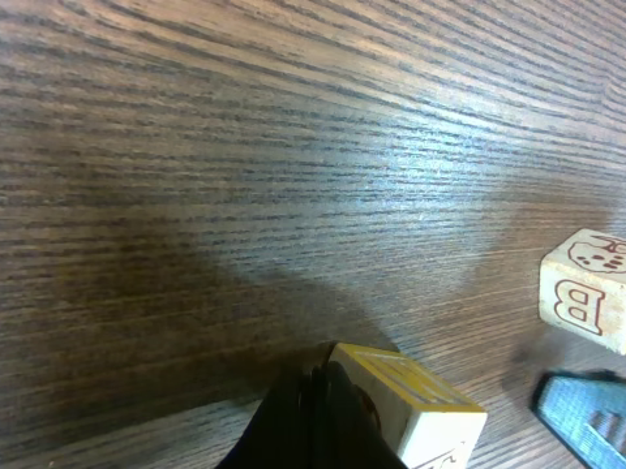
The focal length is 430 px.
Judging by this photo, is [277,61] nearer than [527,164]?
Yes

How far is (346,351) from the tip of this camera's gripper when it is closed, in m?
0.014

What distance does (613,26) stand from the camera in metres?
0.139

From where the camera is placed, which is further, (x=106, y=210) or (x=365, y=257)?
(x=365, y=257)

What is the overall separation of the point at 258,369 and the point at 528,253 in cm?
10.6

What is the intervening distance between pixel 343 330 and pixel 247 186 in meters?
0.047

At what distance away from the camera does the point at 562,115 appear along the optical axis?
0.137m

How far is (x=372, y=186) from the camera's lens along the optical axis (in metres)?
0.101

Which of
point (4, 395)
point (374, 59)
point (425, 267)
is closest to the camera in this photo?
point (4, 395)

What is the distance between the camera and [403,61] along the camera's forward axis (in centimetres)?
9.6

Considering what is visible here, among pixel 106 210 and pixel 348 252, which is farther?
pixel 348 252

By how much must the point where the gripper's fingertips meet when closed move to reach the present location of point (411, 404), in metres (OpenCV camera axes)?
(0.021, 0.001, -0.008)

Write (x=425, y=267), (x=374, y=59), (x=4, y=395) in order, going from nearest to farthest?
1. (x=4, y=395)
2. (x=374, y=59)
3. (x=425, y=267)

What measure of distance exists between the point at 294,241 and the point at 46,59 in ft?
0.178

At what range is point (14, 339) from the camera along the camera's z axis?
6.9 cm

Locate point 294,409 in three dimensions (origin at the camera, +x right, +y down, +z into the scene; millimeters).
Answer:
(-3, 29, 71)

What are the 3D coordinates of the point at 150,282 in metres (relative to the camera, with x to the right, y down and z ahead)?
(-0.030, 0.009, 0.078)

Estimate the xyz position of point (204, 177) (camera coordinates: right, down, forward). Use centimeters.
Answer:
(-2.0, -1.0, 7.8)

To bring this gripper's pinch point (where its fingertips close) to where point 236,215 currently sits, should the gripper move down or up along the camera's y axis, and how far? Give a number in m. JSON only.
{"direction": "up", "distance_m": 0.038}

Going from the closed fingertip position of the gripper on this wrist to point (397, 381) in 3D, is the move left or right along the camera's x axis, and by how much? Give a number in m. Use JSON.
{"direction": "right", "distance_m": 0.020}

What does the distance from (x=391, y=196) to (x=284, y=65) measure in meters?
0.042

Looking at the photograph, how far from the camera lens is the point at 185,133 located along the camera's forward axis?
74 mm

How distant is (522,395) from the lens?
0.179 metres

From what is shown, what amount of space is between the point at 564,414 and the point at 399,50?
127 mm

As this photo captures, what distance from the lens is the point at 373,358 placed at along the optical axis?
10.6 centimetres

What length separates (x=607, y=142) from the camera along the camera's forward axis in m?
0.159

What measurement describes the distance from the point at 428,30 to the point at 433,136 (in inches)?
0.97
